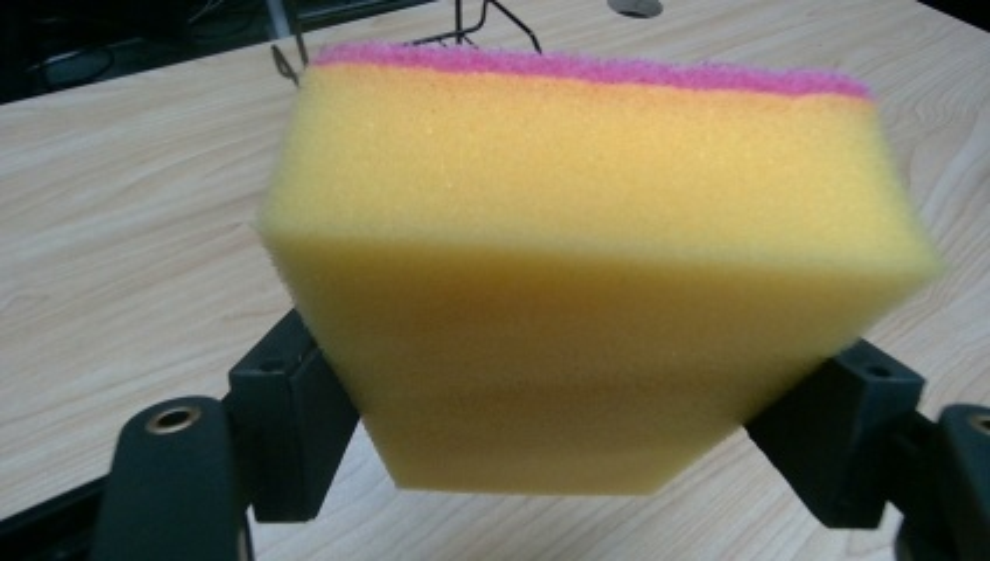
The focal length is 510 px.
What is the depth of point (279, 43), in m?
0.386
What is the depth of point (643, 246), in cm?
4.2
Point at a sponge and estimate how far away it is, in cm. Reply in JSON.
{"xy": [587, 239], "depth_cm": 4.2}
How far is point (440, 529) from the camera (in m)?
0.192
